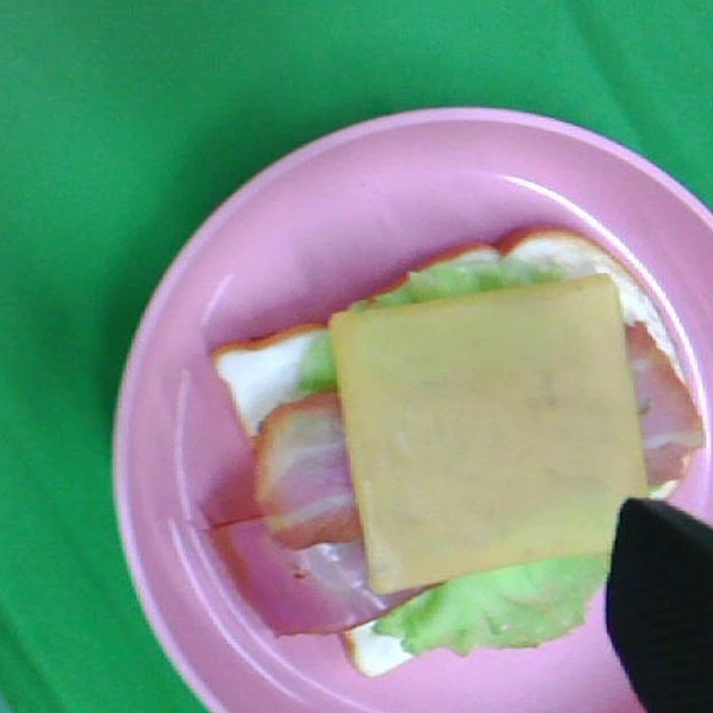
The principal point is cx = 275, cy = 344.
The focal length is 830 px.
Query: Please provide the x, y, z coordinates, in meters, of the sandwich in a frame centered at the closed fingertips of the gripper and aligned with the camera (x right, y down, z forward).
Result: (0.053, -0.005, 0.125)
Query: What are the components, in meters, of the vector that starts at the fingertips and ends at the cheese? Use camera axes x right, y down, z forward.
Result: (0.064, -0.013, 0.126)
